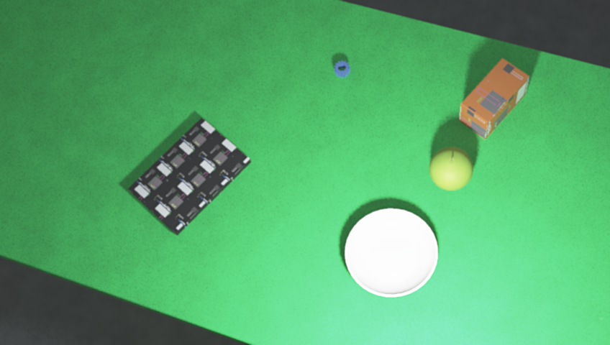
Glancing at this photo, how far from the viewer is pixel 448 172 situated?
1.667 metres

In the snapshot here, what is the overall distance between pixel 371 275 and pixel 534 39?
129.5cm

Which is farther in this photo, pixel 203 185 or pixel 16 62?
pixel 16 62

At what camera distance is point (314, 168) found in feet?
5.829

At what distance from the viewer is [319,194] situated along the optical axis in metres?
1.755

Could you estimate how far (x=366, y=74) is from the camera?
1.844 metres

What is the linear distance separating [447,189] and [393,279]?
0.636 feet

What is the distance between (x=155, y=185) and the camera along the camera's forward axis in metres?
1.786

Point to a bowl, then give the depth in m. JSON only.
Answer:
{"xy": [391, 252], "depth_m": 1.689}

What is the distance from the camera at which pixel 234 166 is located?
1782 millimetres

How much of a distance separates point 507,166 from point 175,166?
634 millimetres

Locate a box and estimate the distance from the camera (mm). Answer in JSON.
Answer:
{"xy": [493, 98], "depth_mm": 1706}

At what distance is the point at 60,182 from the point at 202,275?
14.04 inches

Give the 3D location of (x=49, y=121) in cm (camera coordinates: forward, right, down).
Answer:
(188.6, -52.1, -10.4)

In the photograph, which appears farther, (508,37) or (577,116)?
(508,37)

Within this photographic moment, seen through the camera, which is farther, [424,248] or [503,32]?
[503,32]

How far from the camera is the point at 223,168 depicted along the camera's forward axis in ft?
5.849

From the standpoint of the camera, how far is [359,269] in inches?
65.79

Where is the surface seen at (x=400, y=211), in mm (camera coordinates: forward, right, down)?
(1683, 174, 71)
